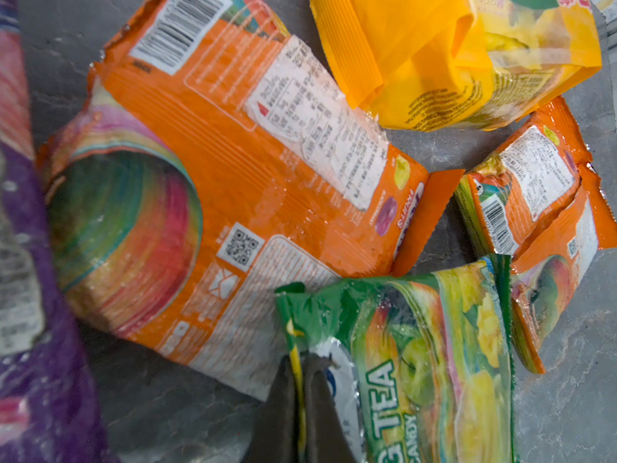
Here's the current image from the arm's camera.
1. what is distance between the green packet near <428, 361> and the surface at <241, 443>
8.1 cm
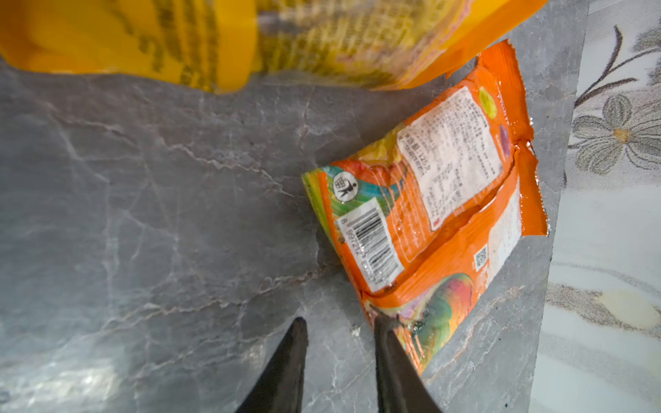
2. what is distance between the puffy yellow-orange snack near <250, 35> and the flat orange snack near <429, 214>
9.3 cm
